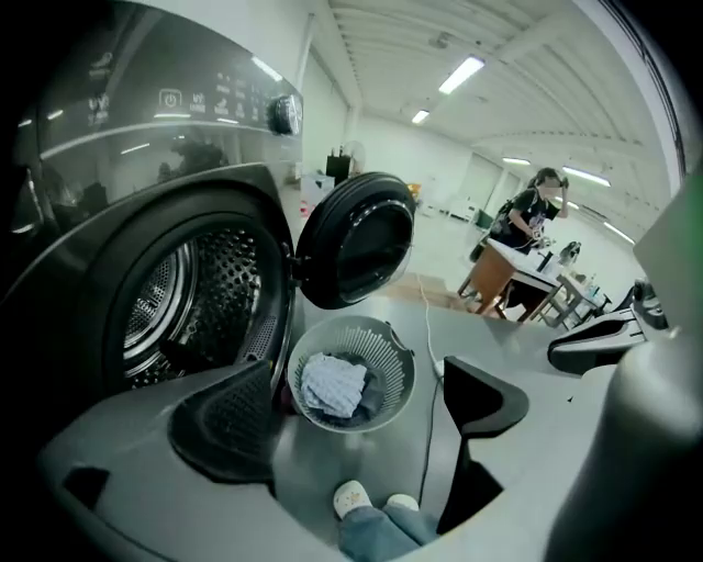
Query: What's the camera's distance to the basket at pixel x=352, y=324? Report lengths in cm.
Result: 55.9 cm or so.
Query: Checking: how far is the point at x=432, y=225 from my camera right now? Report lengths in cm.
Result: That's 387.8 cm.
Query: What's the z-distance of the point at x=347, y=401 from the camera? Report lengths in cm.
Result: Maybe 43.0 cm.
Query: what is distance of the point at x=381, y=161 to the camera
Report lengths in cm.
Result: 466.9 cm from the camera.
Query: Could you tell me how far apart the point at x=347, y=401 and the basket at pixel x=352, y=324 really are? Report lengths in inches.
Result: That's roughly 9.7 in.
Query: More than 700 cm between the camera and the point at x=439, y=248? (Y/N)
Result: N
